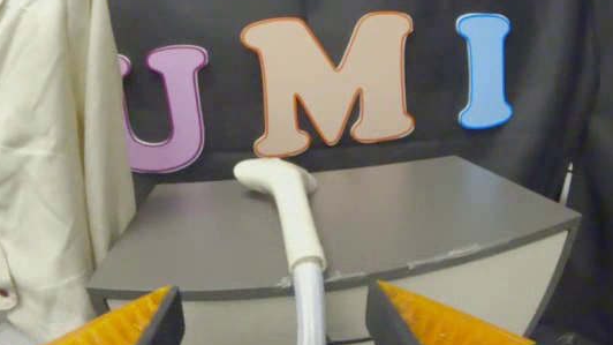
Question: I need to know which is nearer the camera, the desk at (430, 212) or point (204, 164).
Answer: the desk at (430, 212)

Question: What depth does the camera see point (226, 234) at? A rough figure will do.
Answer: 0.42m

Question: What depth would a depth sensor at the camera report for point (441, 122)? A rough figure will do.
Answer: 0.75m

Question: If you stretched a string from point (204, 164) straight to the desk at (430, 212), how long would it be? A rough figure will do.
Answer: 0.46m

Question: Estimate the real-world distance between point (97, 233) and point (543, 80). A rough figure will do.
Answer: 0.93m

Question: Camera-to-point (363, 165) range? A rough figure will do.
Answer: 0.77m

